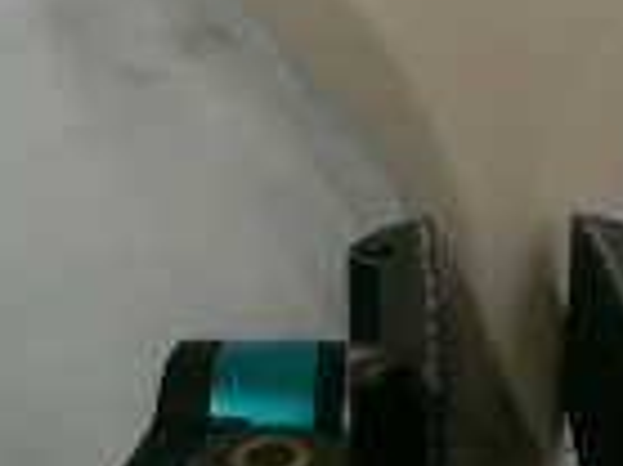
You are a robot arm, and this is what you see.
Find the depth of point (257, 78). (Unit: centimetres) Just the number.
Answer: 13.7
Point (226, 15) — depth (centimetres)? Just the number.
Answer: 14.1
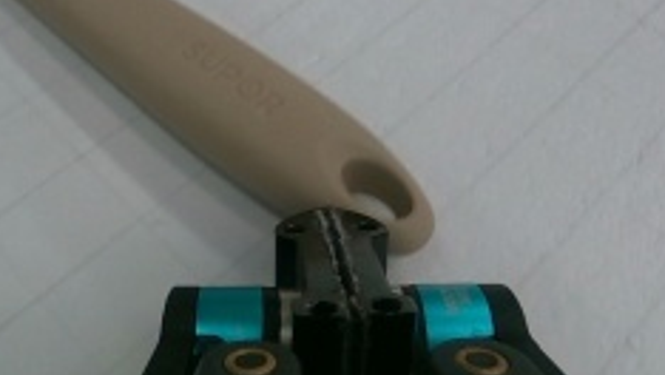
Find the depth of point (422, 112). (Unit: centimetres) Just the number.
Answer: 13.7
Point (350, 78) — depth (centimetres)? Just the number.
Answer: 13.9
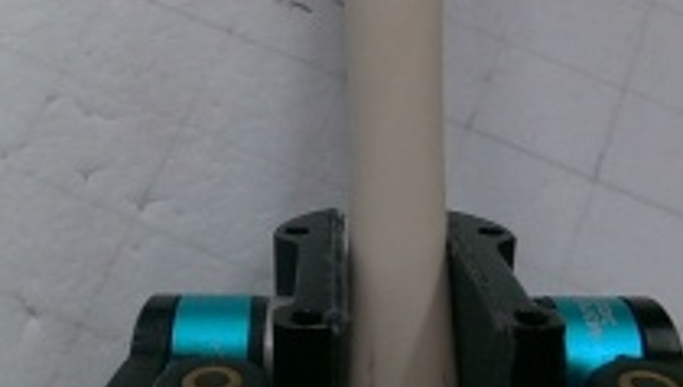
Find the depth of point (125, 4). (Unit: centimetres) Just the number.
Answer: 13.2
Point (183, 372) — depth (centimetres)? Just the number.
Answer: 6.4
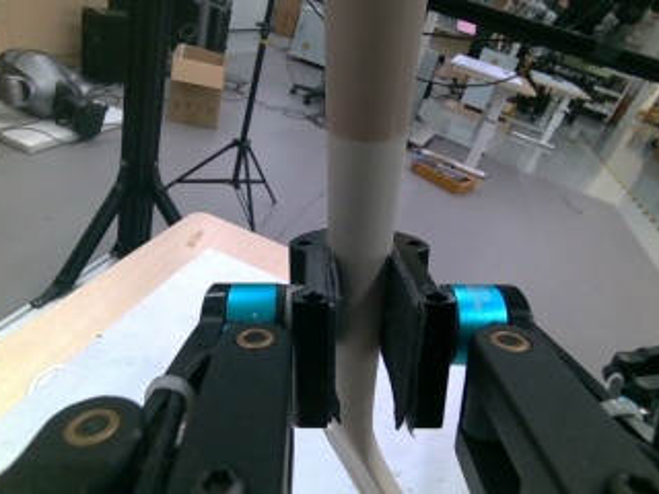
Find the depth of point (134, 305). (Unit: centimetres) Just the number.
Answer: 45.6
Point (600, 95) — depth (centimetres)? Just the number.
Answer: 544.4
